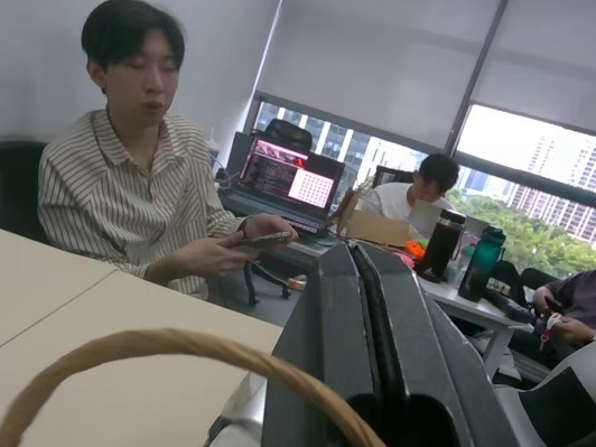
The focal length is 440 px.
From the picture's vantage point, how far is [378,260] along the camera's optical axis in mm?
81

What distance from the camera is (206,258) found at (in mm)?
883

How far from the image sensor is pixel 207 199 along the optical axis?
1.137 metres

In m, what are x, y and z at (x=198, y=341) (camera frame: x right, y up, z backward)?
(-0.014, -0.017, -0.064)

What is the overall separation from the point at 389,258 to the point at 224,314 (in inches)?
25.04

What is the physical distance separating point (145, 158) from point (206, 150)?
181mm

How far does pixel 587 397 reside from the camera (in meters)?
0.286

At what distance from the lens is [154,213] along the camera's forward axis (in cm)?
99.0

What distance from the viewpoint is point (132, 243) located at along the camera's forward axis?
38.23 inches

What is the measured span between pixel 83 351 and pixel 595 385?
32.6cm

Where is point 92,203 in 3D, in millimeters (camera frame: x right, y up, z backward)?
(-421, 41, -905)

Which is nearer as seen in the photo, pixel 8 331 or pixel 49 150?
pixel 8 331

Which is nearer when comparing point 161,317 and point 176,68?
point 161,317

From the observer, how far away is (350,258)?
0.082 meters

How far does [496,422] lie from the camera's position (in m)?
0.061

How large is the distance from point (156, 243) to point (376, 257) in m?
1.020

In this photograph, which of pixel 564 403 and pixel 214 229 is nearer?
pixel 564 403
